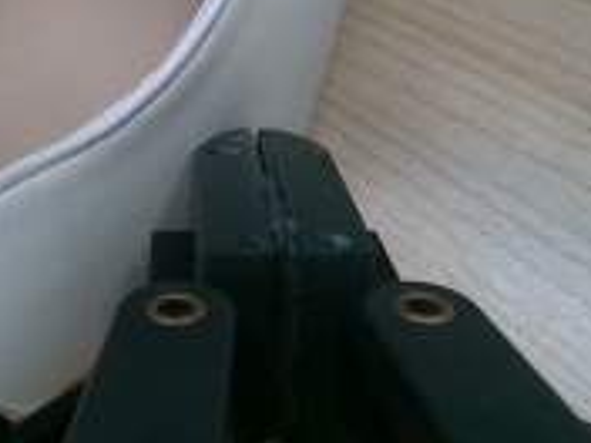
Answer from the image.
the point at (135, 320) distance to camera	6.9 cm
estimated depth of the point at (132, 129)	9.4 cm
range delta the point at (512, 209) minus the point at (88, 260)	2.8 cm
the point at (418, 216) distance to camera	12.6 cm
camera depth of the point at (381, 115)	13.0 cm
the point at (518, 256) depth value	12.3 cm
